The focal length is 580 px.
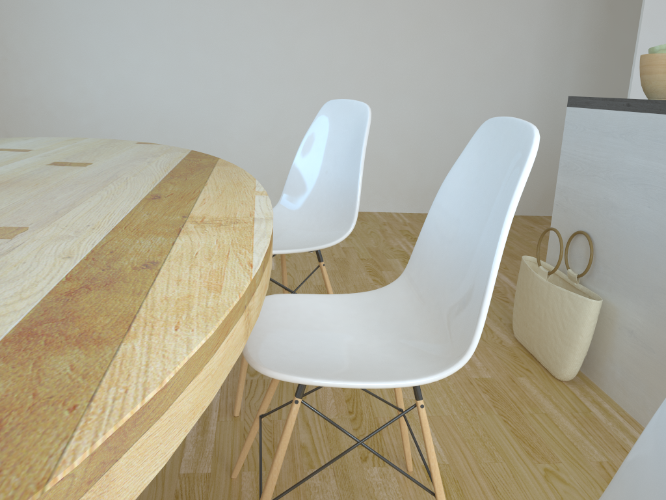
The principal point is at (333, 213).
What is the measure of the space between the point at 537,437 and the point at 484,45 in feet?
10.9

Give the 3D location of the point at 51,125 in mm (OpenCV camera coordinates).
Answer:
(-1990, -623, 4062)

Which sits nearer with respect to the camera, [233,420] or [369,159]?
[233,420]

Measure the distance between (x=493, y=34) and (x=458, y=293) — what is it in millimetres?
3665

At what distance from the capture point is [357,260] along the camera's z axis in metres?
3.21

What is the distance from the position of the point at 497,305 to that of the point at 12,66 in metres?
3.54

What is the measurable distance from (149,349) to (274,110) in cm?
388

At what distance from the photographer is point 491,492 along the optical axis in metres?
1.40

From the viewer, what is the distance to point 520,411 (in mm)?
1759

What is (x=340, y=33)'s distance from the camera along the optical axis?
13.7ft

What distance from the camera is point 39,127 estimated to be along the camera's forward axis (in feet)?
13.3

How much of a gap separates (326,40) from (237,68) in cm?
67

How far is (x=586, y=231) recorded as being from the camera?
2.03 metres

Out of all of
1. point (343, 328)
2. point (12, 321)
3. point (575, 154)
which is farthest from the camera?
point (575, 154)

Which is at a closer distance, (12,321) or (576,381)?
(12,321)

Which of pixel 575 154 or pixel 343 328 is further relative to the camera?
pixel 575 154

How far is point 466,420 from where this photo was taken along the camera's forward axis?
66.9 inches

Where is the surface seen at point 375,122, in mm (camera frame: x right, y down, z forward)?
(322, -686, 4345)

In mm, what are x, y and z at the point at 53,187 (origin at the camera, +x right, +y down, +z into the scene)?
(-530, -50, 1091)

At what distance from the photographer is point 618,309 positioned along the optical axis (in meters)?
1.84

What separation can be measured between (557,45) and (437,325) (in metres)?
3.89

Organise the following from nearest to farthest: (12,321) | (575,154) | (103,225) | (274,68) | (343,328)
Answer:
(12,321) < (103,225) < (343,328) < (575,154) < (274,68)

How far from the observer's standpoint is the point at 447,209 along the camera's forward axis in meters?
1.24
